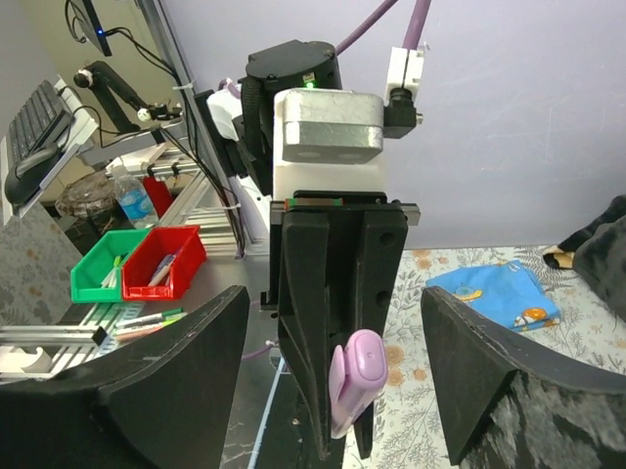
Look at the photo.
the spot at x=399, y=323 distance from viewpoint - 71.3 centimeters
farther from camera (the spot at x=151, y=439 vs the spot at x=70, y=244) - the spot at x=70, y=244
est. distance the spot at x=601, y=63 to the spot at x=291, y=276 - 67.1 centimeters
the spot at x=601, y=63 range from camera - 61.8 centimeters
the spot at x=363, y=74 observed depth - 70.4 centimeters
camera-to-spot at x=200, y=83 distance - 77.5 centimeters
